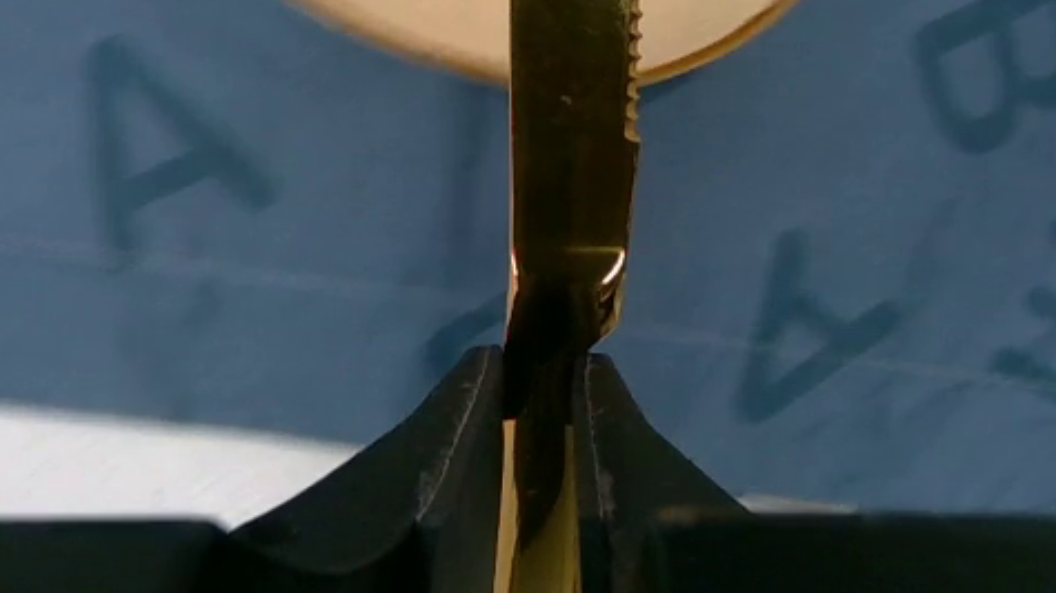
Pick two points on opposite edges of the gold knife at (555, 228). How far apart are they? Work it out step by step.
True size ≈ 1.9 cm
Endpoints: (512, 227), (627, 230)
Size in pixels = sqrt((627 - 512)^2 + (230 - 227)^2) = 115 px
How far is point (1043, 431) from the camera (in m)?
0.295
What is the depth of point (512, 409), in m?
0.146
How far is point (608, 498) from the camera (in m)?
0.083
